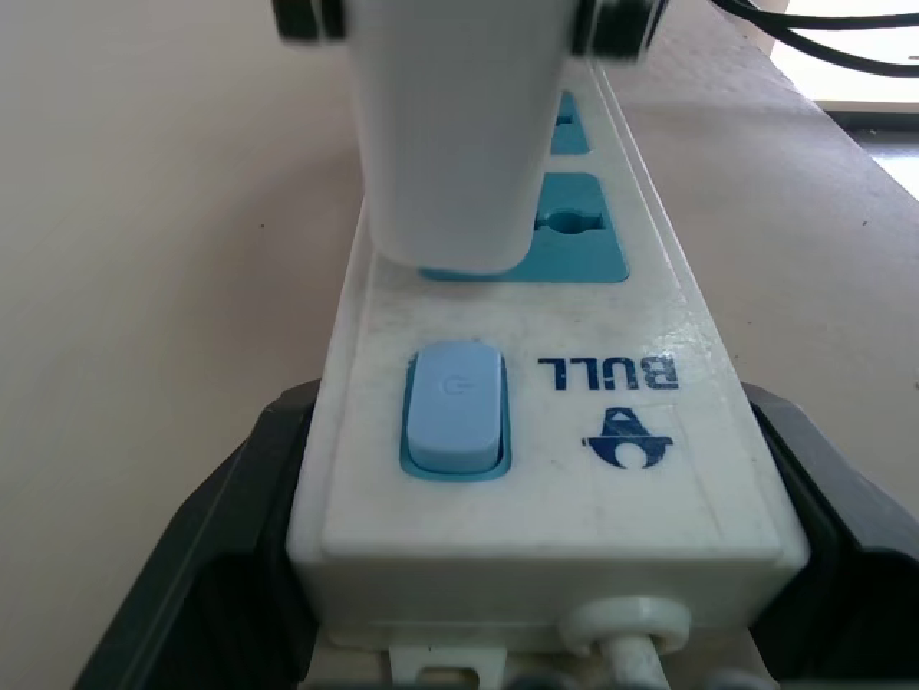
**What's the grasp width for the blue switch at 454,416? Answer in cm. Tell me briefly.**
Close to 1.1 centimeters.

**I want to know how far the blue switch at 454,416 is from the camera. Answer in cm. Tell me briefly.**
Roughly 6.8 centimeters from the viewpoint.

